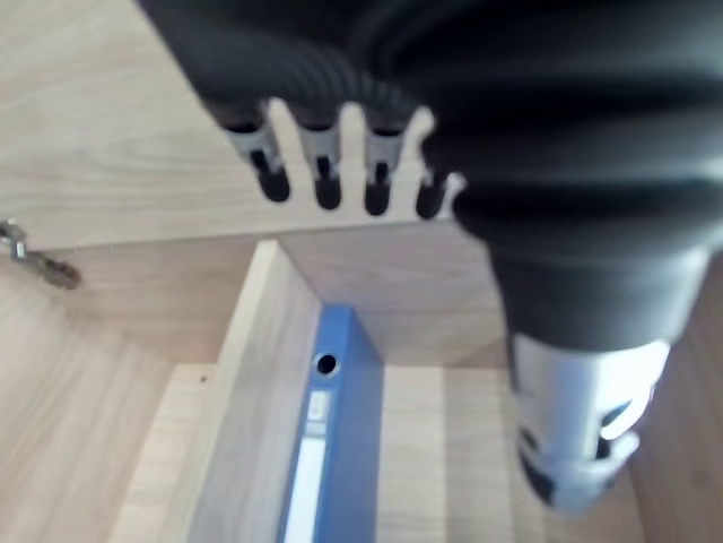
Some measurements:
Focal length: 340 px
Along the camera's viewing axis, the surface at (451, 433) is 0.495 m out.
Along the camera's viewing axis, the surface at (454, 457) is 0.478 m out.
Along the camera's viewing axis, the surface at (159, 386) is 0.631 m out.
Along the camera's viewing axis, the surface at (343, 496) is 0.351 m out.
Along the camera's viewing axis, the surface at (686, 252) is 0.046 m out.
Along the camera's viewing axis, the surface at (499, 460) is 0.464 m out.
